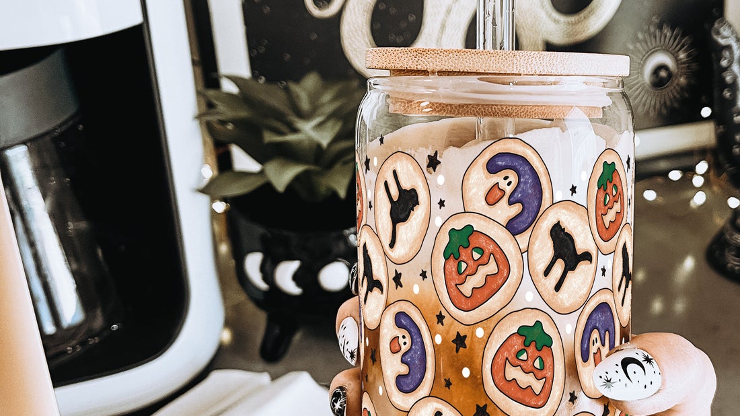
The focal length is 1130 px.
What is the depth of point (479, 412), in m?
0.31
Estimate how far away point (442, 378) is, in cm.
31.4
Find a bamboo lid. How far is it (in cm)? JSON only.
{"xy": [494, 62], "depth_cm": 28.8}
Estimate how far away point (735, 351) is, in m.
0.66
